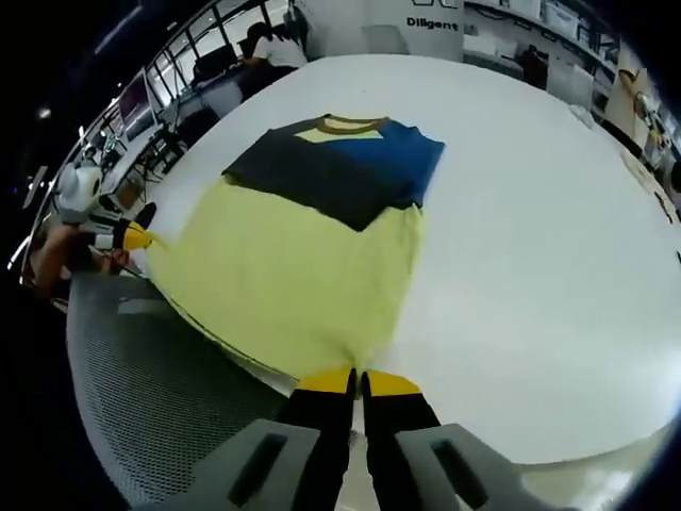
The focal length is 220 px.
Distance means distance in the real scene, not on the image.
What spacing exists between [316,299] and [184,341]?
0.609ft

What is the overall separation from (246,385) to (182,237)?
265 millimetres

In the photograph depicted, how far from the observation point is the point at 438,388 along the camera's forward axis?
15.9 centimetres

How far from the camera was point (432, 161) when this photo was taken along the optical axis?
0.266 meters

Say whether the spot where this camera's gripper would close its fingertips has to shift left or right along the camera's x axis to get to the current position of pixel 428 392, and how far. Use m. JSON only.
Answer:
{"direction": "right", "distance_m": 0.052}

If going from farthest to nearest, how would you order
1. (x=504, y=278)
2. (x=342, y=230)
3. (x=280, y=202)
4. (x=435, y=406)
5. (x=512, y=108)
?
(x=512, y=108) → (x=280, y=202) → (x=342, y=230) → (x=504, y=278) → (x=435, y=406)

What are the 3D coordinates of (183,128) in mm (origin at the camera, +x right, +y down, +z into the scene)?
(-1919, -1569, 1626)

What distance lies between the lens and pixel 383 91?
0.416 m

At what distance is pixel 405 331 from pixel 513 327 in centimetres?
10.7

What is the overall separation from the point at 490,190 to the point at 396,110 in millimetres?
255

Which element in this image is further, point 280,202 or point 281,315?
point 280,202

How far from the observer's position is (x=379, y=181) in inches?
10.31

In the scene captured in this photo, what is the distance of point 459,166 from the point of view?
264mm

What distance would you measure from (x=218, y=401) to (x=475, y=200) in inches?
14.50

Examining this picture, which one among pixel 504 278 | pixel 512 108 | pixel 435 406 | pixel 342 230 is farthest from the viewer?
pixel 512 108

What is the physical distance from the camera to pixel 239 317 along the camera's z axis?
20.5 cm

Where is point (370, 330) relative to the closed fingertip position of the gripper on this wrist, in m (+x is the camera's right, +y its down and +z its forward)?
(0.005, 0.000, 0.061)

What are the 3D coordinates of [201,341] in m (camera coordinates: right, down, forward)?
(-0.179, 0.089, 0.212)

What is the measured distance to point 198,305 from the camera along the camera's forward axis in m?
0.223

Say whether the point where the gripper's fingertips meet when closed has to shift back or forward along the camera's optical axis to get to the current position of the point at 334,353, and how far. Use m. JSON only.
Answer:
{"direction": "forward", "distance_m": 0.044}

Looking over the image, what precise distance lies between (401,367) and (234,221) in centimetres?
27.5

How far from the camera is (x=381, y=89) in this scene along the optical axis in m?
0.421

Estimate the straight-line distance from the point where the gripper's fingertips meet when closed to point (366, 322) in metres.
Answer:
0.066

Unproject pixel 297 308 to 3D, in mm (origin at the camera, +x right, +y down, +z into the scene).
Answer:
(-52, 40, 206)

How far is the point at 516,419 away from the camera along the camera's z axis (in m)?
0.126

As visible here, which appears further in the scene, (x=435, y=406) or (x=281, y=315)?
(x=281, y=315)

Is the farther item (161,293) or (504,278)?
(161,293)
